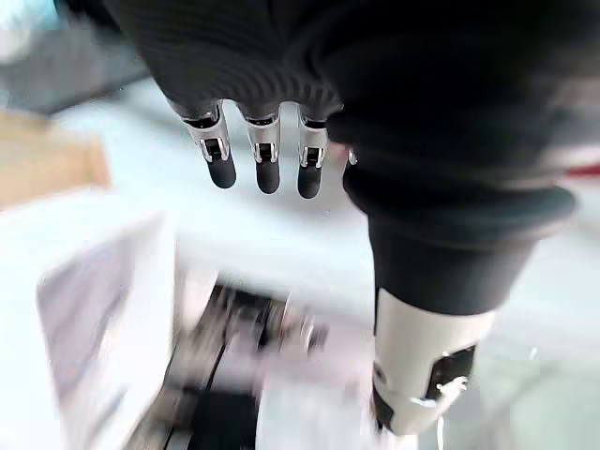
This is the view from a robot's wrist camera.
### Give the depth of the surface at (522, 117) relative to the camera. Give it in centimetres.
around 4.4 centimetres

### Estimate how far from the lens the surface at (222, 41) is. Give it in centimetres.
around 6.5 centimetres

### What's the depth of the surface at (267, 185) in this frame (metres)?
around 0.193 metres

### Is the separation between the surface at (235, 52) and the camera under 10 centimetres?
yes

